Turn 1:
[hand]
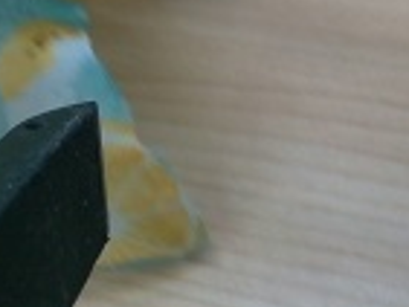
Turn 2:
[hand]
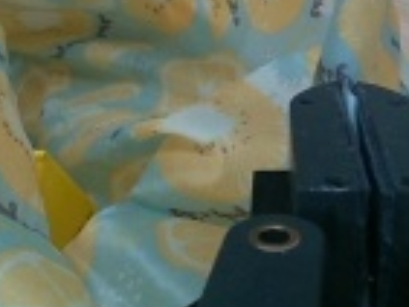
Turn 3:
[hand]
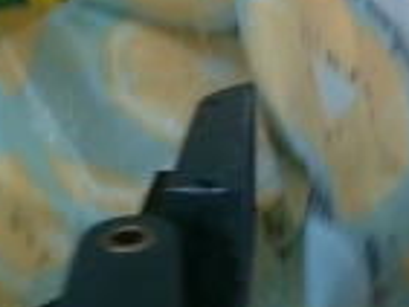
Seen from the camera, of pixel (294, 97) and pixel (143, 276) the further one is pixel (294, 97).
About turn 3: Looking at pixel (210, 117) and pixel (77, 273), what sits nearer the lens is pixel (77, 273).
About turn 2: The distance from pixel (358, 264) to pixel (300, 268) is 1.7 centimetres.
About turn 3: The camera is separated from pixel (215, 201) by 7.3 centimetres.
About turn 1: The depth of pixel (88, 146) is 9.8 centimetres.
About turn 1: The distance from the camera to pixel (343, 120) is 18.2 centimetres.
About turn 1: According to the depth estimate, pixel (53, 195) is 8.6 centimetres from the camera.
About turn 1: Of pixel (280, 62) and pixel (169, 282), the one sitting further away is pixel (280, 62).
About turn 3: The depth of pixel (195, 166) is 7.8 centimetres.
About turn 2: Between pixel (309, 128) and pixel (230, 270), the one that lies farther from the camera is pixel (309, 128).
